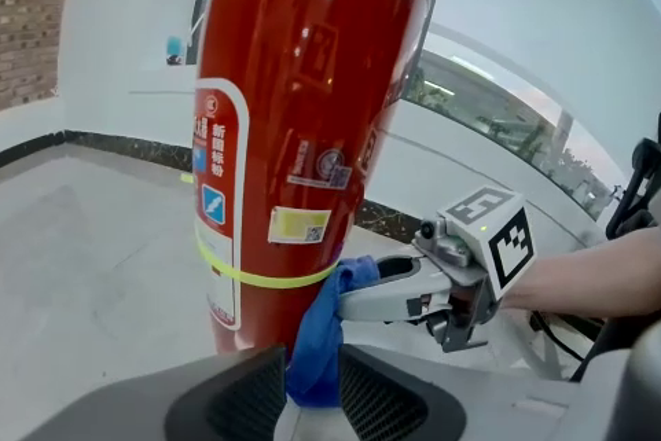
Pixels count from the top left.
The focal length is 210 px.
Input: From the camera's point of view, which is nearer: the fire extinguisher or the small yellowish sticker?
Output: The fire extinguisher.
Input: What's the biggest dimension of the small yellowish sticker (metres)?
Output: Approximately 0.032m.
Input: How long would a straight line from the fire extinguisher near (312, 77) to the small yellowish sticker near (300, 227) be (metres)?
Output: Approximately 0.074m.
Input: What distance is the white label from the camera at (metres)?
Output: Approximately 0.107m.
